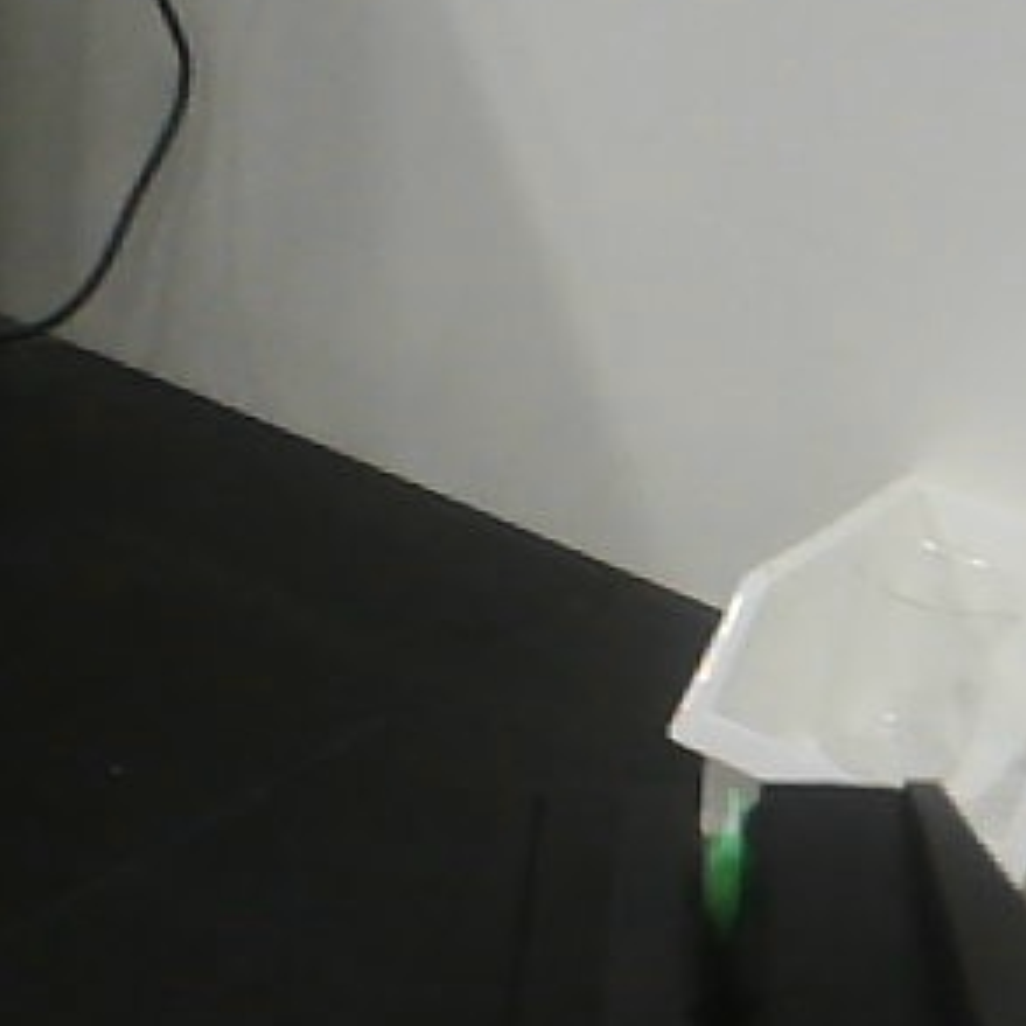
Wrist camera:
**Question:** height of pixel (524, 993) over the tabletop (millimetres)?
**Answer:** It's 344 mm up.

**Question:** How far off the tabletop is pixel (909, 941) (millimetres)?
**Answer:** Its height is 346 mm.

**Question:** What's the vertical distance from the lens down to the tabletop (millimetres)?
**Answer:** It's 407 mm up.

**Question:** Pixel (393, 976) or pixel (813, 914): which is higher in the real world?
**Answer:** Pixel (813, 914) is higher.

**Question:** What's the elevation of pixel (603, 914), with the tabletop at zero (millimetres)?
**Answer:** It's 344 mm up.

